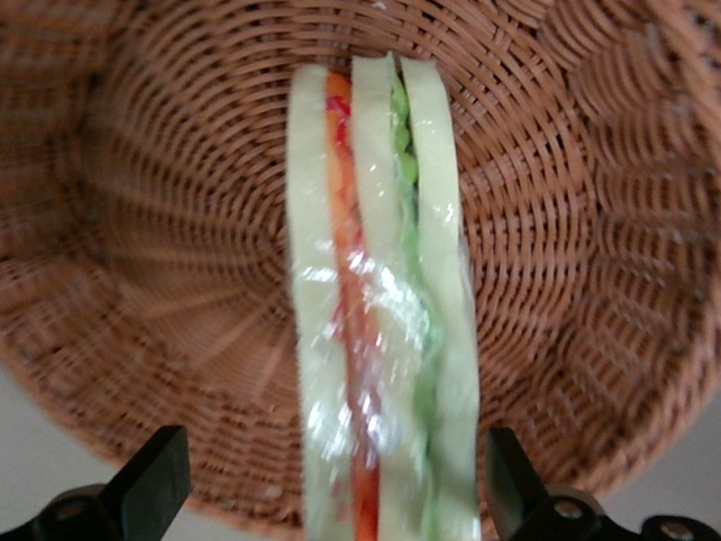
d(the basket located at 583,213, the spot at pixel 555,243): 0.6 inches
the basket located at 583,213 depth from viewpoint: 7.5 inches
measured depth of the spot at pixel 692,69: 4.9 inches
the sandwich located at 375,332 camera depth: 5.6 inches
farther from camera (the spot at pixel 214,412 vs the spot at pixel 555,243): The spot at pixel 214,412
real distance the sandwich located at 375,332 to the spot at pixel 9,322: 6.8 inches
